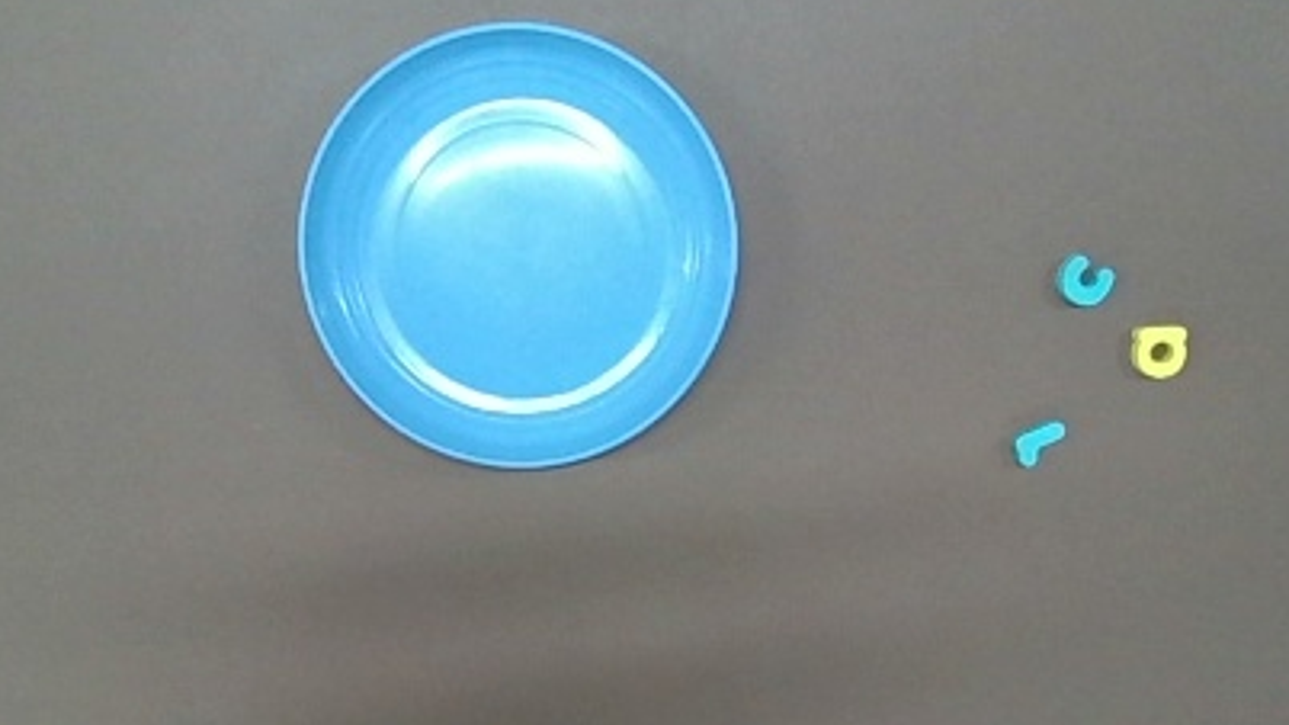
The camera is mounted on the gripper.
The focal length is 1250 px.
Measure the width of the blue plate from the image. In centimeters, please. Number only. 19.6
